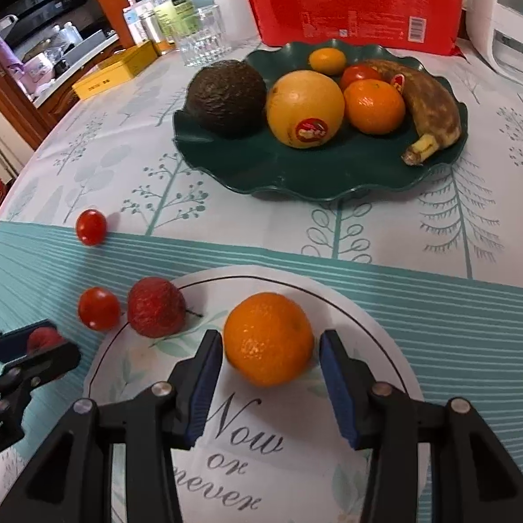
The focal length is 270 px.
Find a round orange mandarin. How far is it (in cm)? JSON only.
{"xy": [268, 338], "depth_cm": 10.2}
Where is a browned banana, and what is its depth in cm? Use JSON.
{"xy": [432, 103], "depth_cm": 12.9}
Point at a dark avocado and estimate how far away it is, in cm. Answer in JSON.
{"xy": [225, 97], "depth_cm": 15.8}
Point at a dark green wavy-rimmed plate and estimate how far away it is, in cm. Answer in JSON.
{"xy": [224, 159], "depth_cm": 17.9}
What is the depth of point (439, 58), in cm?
23.3
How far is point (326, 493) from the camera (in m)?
0.094
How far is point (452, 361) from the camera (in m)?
0.109
